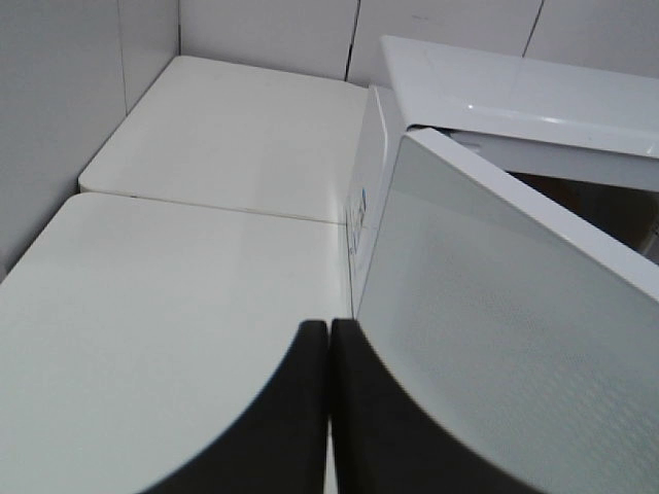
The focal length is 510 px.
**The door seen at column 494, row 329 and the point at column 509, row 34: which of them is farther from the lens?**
The point at column 509, row 34

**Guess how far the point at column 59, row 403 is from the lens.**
~416mm

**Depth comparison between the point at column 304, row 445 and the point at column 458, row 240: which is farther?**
The point at column 458, row 240

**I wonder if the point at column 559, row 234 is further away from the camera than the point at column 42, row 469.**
No

